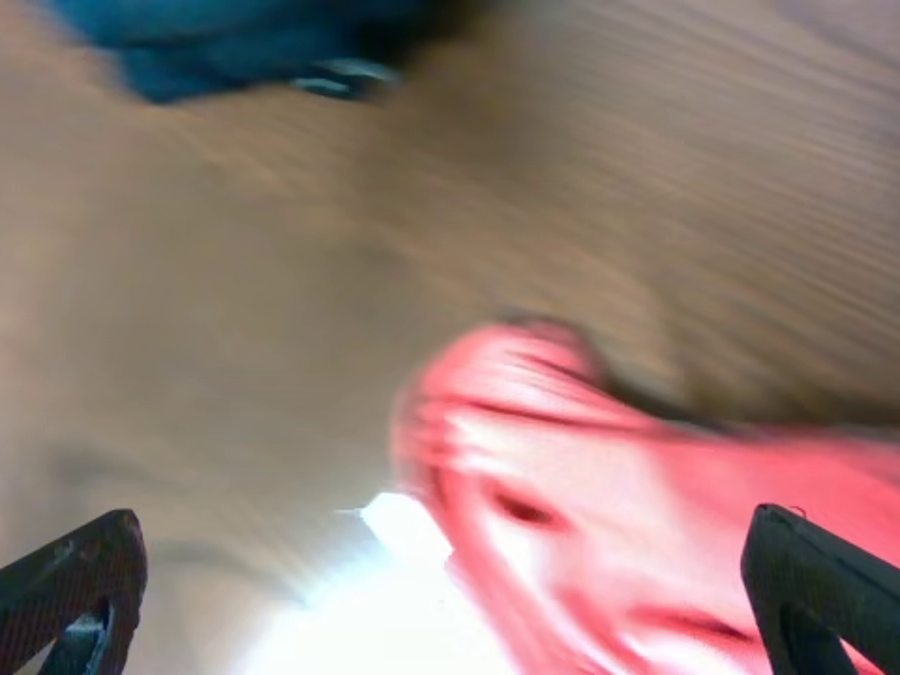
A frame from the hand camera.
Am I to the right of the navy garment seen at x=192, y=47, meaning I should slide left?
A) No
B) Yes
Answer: B
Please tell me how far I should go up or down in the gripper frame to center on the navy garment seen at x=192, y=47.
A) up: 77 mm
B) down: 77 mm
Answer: A
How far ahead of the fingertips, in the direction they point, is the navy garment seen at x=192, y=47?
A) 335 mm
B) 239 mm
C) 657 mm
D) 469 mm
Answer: A
